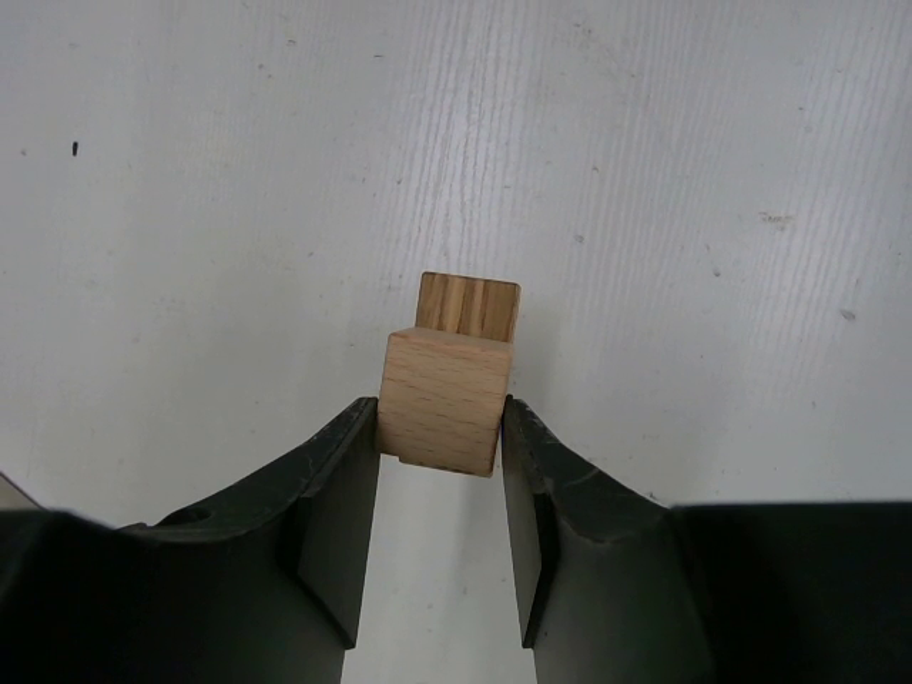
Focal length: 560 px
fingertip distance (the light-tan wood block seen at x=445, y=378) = 17 mm
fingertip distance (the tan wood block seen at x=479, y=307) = 34 mm
